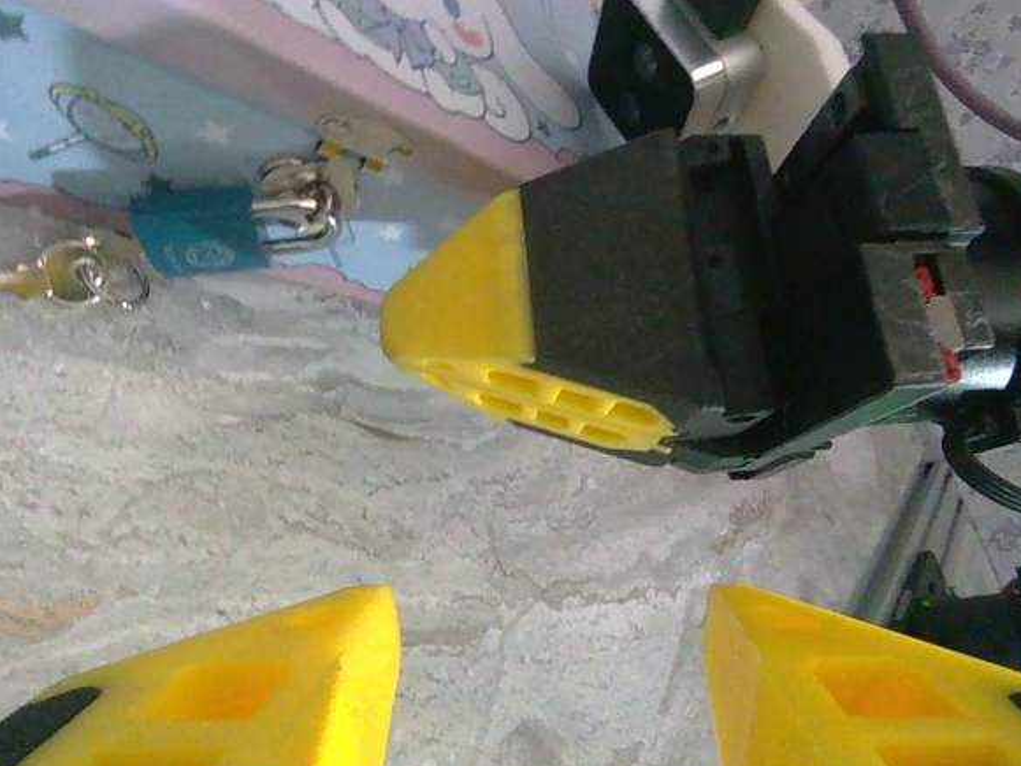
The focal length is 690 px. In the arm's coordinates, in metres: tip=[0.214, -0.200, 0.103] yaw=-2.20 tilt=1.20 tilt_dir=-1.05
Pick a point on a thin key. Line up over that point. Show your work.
Thin key: pixel (53, 276)
Going straight down, the gripper lands at: (239, 689)
Error right in the image ≈ -0.063 m
Error up in the image ≈ 0.077 m
Image right, in the arm's axes = (cos(yaw), sin(yaw)) = (cos(-2.20), sin(-2.20)) = (-0.589, -0.808)
Image up, in the arm's axes = (-sin(yaw), cos(yaw)) = (0.808, -0.589)
Move = error right · image right + error up · image up = -0.063 · (-0.589, -0.808) + 0.077 · (0.808, -0.589) = (0.099, 0.006) m
Goal = tip + move = (0.214, -0.200) + (0.099, 0.006) = (0.313, -0.194) m
Distance to move = √(0.099² + 0.006²) = 0.099 m
Lined up to begin with (within 0.02 m)? 0.099 ≥ 0.02, so no
